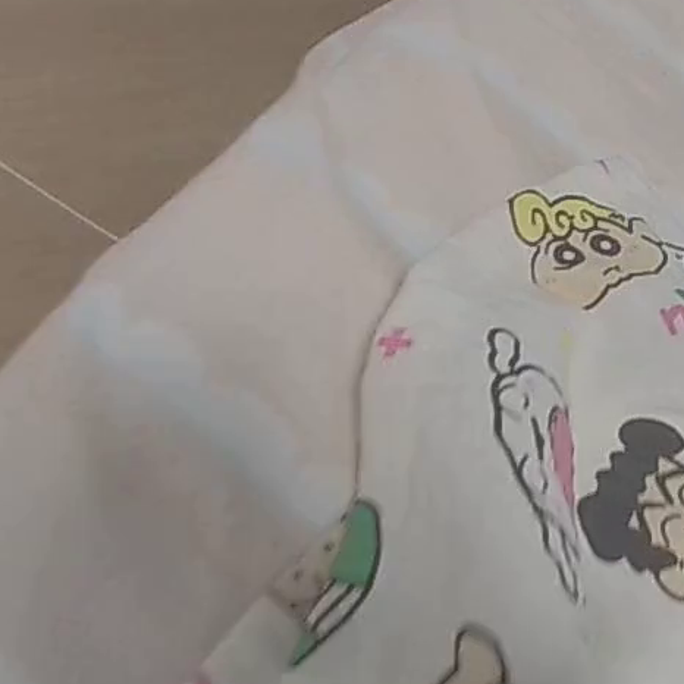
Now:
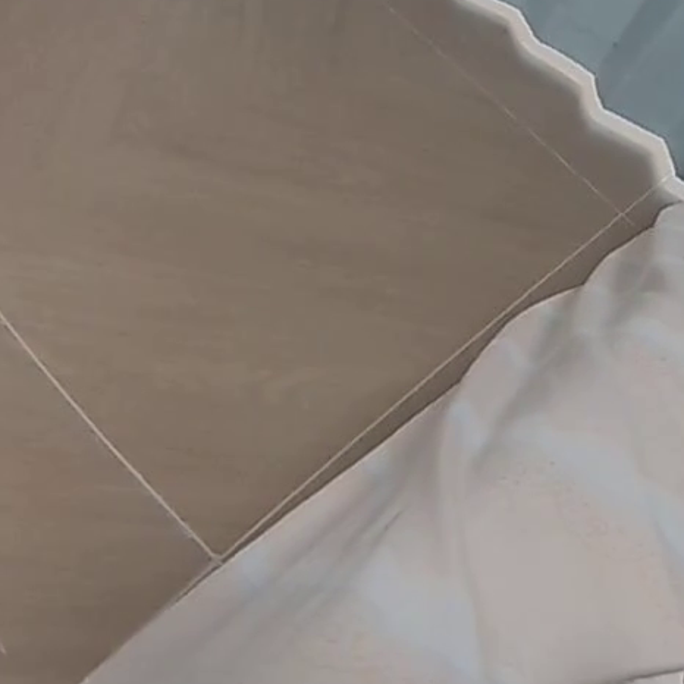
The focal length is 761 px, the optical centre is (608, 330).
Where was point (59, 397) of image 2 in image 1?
[37, 194]
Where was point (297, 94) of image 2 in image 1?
out of view
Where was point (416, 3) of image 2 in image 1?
out of view
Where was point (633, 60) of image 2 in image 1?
out of view
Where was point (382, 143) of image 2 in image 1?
out of view
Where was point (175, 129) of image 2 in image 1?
out of view
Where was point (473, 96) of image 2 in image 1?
out of view
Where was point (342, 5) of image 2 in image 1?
out of view
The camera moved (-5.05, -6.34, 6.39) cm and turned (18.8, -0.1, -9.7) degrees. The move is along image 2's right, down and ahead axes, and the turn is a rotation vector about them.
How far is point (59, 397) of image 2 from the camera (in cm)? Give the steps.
In image 1: (37, 194)
Lens distortion: too large to triangulate
Depth ≈ 51.7 cm
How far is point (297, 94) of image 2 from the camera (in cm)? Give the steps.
In image 1: out of view, so can't triangulate
Depth ≈ 90.5 cm
